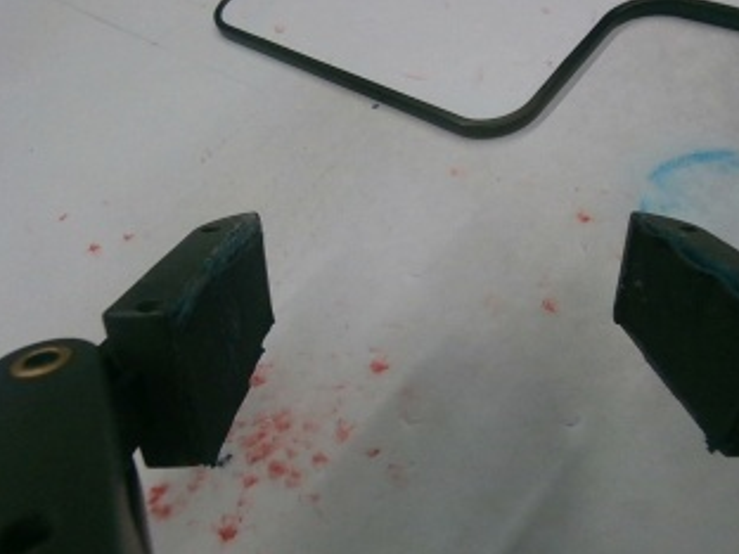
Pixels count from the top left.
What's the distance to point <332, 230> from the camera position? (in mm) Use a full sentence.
Point <332, 230> is at a depth of 157 millimetres.
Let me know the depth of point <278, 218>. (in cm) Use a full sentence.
Looking through the camera, point <278, 218> is about 16.5 centimetres away.
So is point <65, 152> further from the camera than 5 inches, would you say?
Yes
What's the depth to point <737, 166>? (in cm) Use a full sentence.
Relative to the camera, point <737, 166> sits at a depth of 13.2 centimetres.
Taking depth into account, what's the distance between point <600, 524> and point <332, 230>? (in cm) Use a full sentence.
As the crow flies, point <600, 524> to point <332, 230> is 10.4 centimetres.
